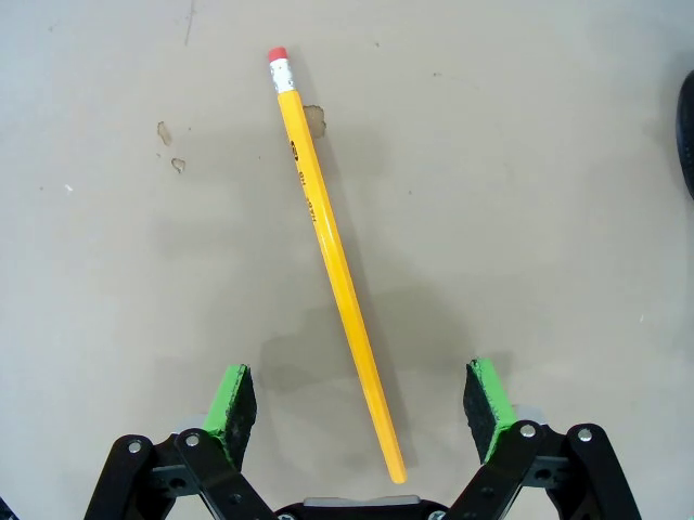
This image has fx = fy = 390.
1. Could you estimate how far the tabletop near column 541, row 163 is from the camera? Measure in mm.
136 millimetres
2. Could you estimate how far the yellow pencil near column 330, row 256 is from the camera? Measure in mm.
137 millimetres
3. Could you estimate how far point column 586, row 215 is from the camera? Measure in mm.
140 millimetres
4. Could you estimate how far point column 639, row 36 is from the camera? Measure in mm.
122 millimetres
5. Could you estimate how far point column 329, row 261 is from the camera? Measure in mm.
138 millimetres
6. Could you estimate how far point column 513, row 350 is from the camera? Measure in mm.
152 millimetres
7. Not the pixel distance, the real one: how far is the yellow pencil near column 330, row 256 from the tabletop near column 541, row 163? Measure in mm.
89 millimetres
